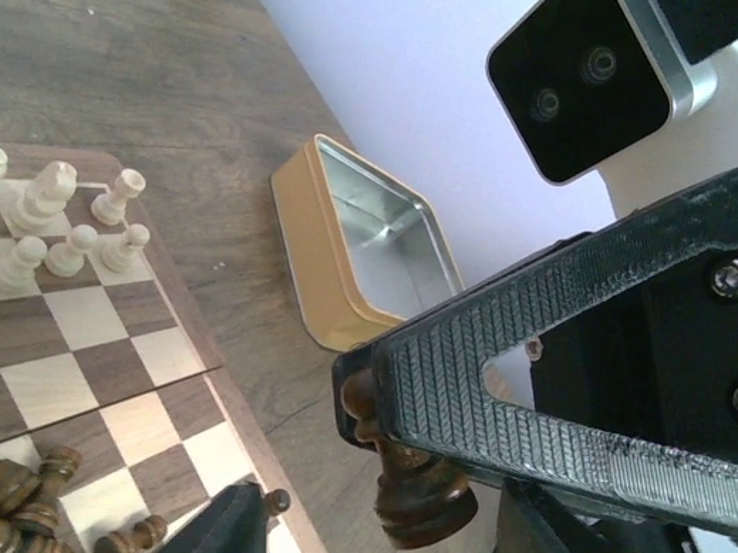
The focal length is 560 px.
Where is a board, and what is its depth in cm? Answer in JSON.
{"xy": [100, 364], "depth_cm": 25.3}
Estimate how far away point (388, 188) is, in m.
0.58
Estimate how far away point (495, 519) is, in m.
0.50
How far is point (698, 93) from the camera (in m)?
0.12
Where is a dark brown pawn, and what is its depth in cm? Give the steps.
Position in the image: (37, 518)
Edge pixels: (31, 532), (62, 447)
Apparent span = sqrt((62 - 31)^2 + (532 - 447)^2) = 90 px
Real span ≈ 3.1 cm
Distance = focal length * real span / apparent span = 560 * 3.1 / 90 = 19.3 cm
